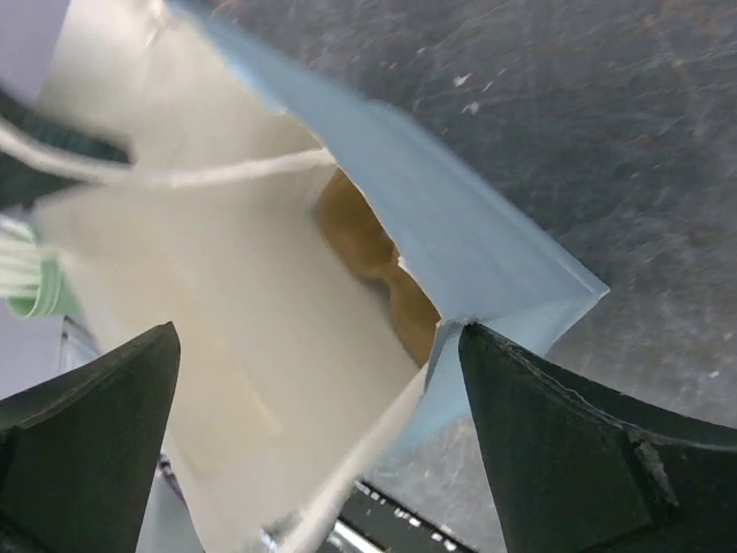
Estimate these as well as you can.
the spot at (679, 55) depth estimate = 32 cm
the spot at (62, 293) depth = 50 cm
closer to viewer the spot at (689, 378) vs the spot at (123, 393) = The spot at (123, 393)
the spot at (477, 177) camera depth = 38 cm
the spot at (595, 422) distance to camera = 8 cm
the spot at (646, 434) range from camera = 7 cm
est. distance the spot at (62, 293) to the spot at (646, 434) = 56 cm
